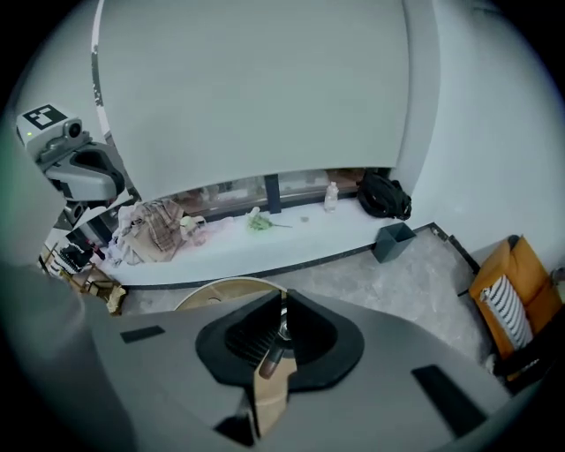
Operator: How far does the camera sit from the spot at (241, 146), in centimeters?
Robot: 56.1 centimeters
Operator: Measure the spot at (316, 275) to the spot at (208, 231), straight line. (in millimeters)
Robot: 846 millimeters
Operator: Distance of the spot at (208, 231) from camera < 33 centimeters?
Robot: no
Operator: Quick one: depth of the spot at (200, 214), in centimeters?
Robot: 87.1 centimeters
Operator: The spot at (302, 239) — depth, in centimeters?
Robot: 77.9 centimeters
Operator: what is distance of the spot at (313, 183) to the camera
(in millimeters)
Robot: 1047 millimeters
